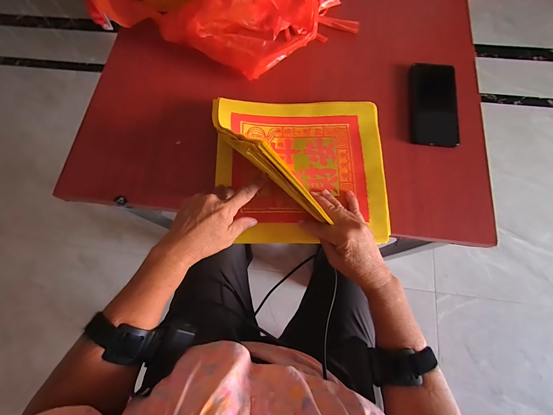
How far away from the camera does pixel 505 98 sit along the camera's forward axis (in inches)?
43.02

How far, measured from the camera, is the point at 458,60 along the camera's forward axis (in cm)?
47.1

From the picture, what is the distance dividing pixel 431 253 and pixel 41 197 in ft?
4.86

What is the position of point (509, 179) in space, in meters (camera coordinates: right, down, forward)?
(0.920, -0.112, 1.028)

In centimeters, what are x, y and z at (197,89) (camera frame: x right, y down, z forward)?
(-14.8, -22.2, 48.7)

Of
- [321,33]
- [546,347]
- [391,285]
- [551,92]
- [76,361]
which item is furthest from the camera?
[551,92]

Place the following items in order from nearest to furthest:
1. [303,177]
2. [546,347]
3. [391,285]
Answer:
[391,285], [303,177], [546,347]

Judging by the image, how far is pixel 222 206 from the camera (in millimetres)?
320

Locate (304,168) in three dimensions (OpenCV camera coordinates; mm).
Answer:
(44, -61, 409)

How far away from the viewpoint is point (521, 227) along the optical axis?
97.7 cm

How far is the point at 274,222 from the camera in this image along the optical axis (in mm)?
399

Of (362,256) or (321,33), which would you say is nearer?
(362,256)

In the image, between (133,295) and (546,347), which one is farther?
(546,347)

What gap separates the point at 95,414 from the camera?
234 millimetres

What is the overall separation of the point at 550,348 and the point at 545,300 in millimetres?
149

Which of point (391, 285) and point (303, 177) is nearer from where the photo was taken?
point (391, 285)

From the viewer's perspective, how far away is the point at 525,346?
81.9 centimetres

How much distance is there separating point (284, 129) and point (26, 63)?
59.06 inches

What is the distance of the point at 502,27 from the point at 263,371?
166.1 centimetres

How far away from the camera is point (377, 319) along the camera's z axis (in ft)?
1.07

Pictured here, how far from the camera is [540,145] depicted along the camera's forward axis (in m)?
1.04

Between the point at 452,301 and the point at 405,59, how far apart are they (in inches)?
31.14

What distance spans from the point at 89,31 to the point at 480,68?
1.85 m
